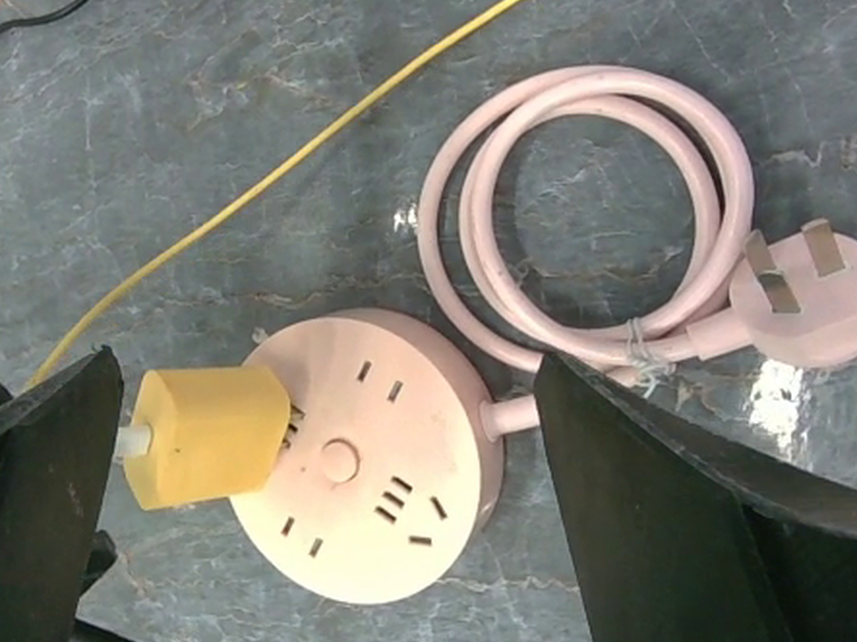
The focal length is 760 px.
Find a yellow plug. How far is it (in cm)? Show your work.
Position in the image: (202, 439)
Endpoints: (201, 370), (207, 499)
Size in pixels = sqrt((207 - 201)**2 + (499 - 370)**2) = 129 px
Physical size ~ 4.3 cm
Depth = focal length * physical size / size in pixels = 760 * 4.3 / 129 = 25.3 cm
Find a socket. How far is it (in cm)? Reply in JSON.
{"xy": [384, 484], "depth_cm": 25.5}
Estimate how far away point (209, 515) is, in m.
0.323
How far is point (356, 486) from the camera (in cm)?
25.9
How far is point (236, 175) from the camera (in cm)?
30.9
